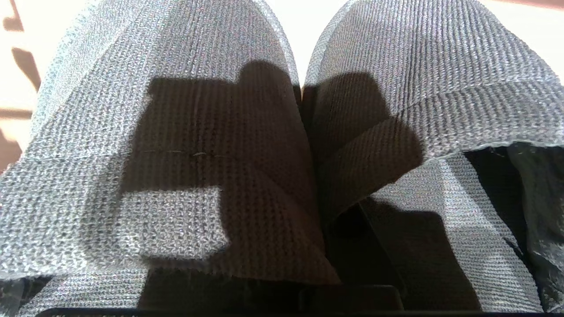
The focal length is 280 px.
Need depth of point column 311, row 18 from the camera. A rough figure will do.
371 mm.
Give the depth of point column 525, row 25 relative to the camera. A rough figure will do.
376 mm.
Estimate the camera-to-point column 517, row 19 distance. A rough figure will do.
373 mm.
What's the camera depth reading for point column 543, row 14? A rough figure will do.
370 mm.
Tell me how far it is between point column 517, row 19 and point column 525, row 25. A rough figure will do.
14 mm.
